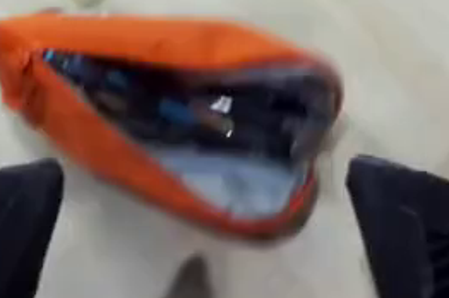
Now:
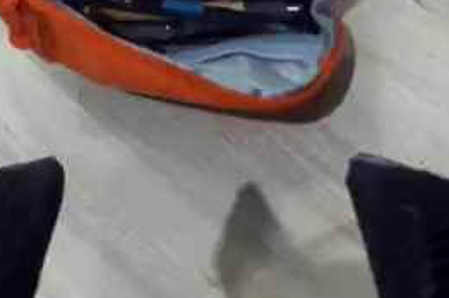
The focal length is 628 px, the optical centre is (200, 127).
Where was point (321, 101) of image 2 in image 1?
[282, 233]
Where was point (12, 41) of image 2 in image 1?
[4, 99]
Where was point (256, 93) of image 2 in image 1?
[228, 209]
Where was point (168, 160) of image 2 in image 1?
[117, 250]
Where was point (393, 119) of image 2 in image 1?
[337, 265]
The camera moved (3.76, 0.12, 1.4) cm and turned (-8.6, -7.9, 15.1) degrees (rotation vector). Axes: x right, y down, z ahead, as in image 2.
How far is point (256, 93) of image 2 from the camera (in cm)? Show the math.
Match in image 1: (228, 209)
Lens distortion: small
Without the rotation = (228, 209) rotated by (8.6, 7.9, -15.1) degrees = (323, 94)
Shift in x = 323 - 256 = 67 px
Pixels from centre = 323 - 200 = 123 px
Depth = (focal length * move right - pixels from centre * move ahead) / shift = (628 * 3.76 - 123 * 1.4) / 67 = (2361.28 - 172.2) / 67 = 2189.08 / 67 = 32.7 cm
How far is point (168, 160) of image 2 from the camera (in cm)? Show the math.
Match in image 1: (117, 250)
Lens distortion: small
Without the rotation = (117, 250) rotated by (8.6, 7.9, -15.1) degrees = (226, 160)
Shift in x = 226 - 168 = 58 px
Pixels from centre = 226 - 200 = 26 px
Depth = (focal length * move right - pixels from centre * move ahead) / shift = (628 * 3.76 - 26 * 1.4) / 58 = (2361.28 - 36.4) / 58 = 2324.88 / 58 = 40.1 cm
